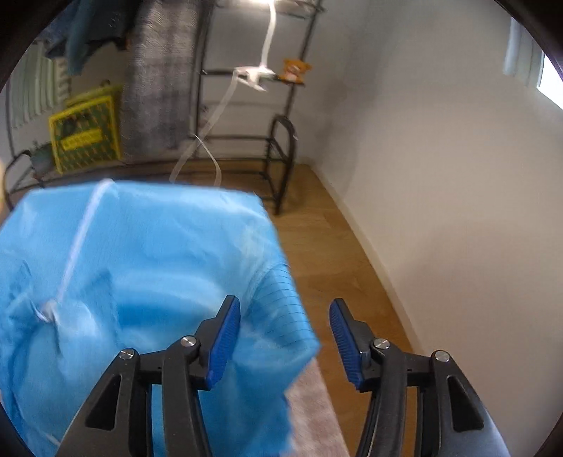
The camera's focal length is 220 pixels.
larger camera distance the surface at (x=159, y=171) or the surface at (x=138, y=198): the surface at (x=159, y=171)
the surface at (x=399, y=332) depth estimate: 0.701 m
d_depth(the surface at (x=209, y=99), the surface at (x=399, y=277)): 0.150 m
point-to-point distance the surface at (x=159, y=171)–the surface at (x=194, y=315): 1.135 m
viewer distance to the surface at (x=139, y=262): 0.138 m
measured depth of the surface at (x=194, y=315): 0.125 m
